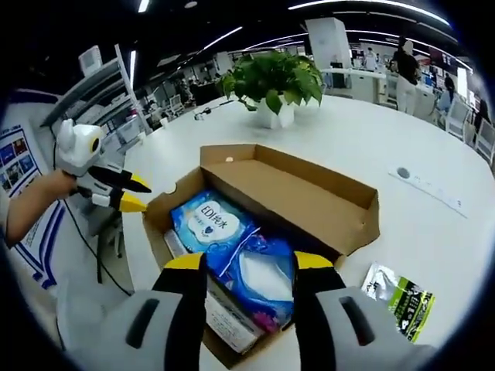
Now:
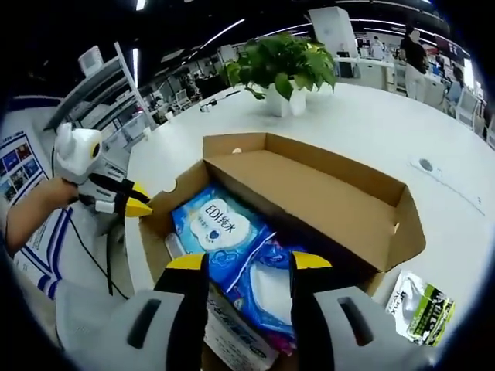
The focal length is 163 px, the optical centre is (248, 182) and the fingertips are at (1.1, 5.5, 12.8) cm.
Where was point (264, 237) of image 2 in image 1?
[251, 231]
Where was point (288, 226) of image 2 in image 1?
[271, 222]
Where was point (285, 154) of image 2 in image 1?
[272, 163]
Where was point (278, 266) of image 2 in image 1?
[262, 252]
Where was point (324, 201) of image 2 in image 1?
[302, 203]
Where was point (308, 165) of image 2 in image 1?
[292, 174]
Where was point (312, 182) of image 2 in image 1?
[294, 188]
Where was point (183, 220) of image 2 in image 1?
[181, 219]
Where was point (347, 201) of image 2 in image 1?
[323, 204]
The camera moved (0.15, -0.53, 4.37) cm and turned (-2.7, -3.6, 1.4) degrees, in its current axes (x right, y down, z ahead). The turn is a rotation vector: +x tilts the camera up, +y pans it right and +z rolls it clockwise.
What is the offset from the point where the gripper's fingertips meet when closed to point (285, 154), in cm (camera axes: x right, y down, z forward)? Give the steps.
Same point in image 1: (272, 163)
Lens distortion: small
With the camera's turn undone = (272, 163) rotated by (2.7, 3.6, -1.4) degrees = (282, 154)
Shift in x = 282 − 285 = -3 px, too small to triangulate
Depth ≈ 31.8 cm
Right of the camera ≈ 7.5 cm
Down from the camera ≈ -5.7 cm
From the fingertips = (right, down, depth) − fingertips = (7.5, -5.7, 31.8) − (1.1, 5.5, 12.8) = (6.4, -11.2, 19.0) cm
Would closing now pinch that exact spot? no
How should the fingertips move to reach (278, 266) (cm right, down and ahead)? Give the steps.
Same point in image 1: (262, 252)
Lens distortion: too large to triangulate
Depth ≈ 14.4 cm
Right of the camera ≈ 3.0 cm
Down from the camera ≈ 8.3 cm
From the fingertips = (right, down, depth) − fingertips = (3.0, 8.3, 14.4) − (1.1, 5.5, 12.8) = (1.9, 2.8, 1.6) cm
Would closing now pinch that exact spot? no
